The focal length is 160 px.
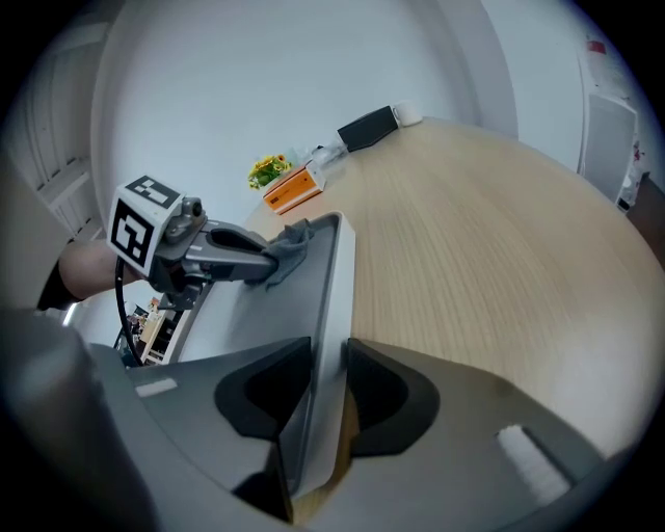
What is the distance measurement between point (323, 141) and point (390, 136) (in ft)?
1.180

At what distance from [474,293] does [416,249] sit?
6.4 centimetres

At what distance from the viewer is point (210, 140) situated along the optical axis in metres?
0.628

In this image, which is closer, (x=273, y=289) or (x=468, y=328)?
(x=468, y=328)

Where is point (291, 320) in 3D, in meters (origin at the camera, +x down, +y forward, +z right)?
(0.052, 0.135, -0.038)

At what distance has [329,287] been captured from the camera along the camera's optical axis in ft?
0.383

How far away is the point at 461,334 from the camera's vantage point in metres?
0.078

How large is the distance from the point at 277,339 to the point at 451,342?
0.448 feet

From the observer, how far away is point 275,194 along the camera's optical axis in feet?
1.254

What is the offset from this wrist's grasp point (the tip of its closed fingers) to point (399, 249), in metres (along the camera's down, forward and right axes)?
(-0.066, 0.040, 0.072)

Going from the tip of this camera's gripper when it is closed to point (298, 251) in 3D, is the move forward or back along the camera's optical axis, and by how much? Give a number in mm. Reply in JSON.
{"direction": "forward", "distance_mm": 82}

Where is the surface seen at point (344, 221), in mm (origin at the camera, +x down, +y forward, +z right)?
(-47, 172, 13)

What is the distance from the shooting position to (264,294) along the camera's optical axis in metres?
0.184

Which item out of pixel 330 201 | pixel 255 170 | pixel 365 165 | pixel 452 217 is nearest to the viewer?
pixel 452 217

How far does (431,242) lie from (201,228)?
0.260 meters

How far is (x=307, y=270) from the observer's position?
17.5 cm

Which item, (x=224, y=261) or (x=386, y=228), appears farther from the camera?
(x=386, y=228)

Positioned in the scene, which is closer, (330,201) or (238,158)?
(330,201)

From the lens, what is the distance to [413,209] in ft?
0.563

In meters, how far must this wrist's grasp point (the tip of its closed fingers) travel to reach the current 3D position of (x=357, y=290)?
0.055

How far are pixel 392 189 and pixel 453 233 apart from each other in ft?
0.430

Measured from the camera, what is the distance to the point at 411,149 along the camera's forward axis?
0.290 metres

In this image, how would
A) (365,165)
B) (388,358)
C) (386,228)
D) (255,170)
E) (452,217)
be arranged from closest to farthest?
(388,358), (452,217), (386,228), (365,165), (255,170)

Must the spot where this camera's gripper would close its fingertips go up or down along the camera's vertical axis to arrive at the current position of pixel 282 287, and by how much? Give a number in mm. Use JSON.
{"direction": "up", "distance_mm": 25}

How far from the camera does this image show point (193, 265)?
0.134 metres

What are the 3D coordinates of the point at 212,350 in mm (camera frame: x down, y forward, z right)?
(114, 160, -158)

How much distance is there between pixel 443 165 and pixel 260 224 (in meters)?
0.524
